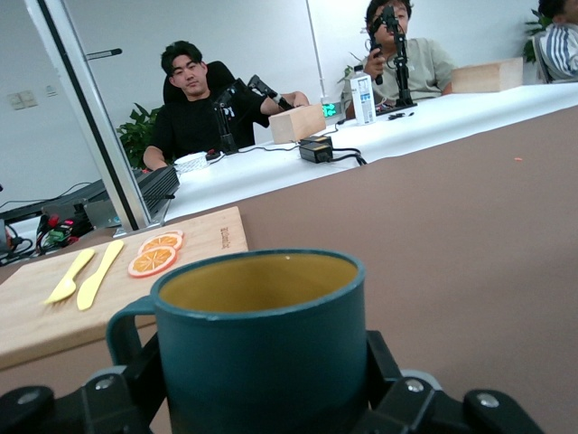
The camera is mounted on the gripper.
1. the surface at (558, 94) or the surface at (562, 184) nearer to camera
The surface at (562, 184), it seems.
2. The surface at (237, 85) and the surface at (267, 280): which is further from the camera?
The surface at (237, 85) is the farther one.
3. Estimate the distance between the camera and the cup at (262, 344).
The cup at (262, 344) sits about 9.3 cm away.
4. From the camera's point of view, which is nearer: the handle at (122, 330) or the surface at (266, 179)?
I'd say the handle at (122, 330).
